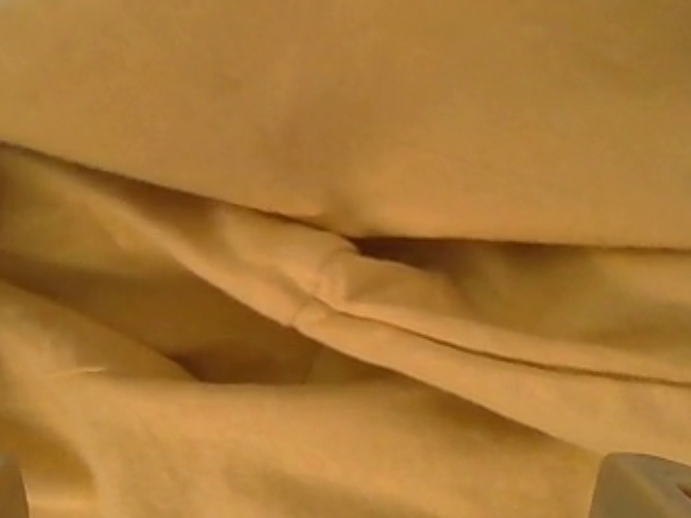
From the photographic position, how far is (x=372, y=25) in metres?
0.162

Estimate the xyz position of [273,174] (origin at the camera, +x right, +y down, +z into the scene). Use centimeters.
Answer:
(-1.5, -1.7, 16.3)

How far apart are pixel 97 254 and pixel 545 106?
0.105 meters

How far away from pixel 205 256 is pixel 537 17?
8.0 centimetres

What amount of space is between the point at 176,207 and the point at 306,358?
4.3 centimetres

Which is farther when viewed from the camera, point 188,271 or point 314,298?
point 188,271

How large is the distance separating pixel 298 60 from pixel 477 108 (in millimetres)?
37

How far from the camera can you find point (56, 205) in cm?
18.7

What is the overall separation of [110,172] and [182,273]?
0.028m

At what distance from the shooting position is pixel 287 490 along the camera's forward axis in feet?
0.553

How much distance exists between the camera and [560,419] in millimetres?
148

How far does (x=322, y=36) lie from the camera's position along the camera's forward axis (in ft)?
0.535

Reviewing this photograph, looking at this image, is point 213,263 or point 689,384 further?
point 213,263

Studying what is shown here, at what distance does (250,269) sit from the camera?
0.161m

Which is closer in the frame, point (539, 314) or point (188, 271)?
point (539, 314)

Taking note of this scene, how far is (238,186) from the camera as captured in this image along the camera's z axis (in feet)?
0.536

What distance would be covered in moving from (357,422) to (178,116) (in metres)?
0.072

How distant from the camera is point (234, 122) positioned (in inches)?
6.43

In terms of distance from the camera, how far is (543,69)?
154 mm

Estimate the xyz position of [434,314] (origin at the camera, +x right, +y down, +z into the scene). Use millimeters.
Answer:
(16, 10, 151)

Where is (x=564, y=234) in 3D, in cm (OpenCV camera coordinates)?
(4.0, -0.5, 15.3)
